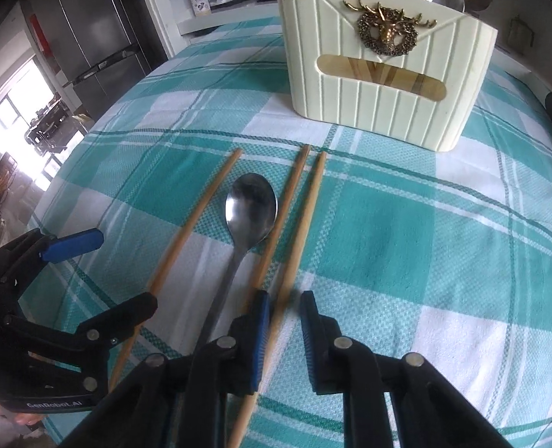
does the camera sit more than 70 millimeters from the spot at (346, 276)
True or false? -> True
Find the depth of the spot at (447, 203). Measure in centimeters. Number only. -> 13.7
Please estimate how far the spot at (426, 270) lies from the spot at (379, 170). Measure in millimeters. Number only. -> 80
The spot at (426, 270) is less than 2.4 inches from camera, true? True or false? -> False
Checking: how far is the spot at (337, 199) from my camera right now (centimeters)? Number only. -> 15.2
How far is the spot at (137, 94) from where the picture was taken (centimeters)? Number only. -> 32.6
